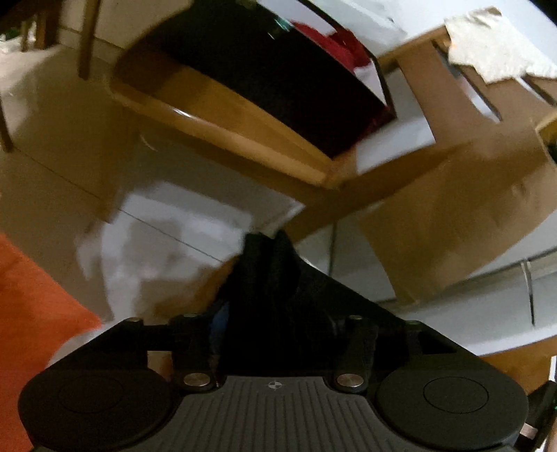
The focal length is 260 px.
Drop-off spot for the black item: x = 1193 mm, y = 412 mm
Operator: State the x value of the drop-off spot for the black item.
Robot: 1193 mm
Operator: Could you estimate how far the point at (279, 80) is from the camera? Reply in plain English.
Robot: I'd say 12.5 inches.
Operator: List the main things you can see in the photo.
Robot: Wooden furniture, a black item, orange material, a pale floor, gripper fingers
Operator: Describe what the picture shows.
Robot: A tilted, slightly blurry view from a gripper's camera shows wooden furniture on a pale floor, with orange material at the left and a black item near the dark gripper fingers.
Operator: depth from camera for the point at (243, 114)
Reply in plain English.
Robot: Maybe 13.6 inches.
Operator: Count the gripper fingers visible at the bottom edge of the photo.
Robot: Two
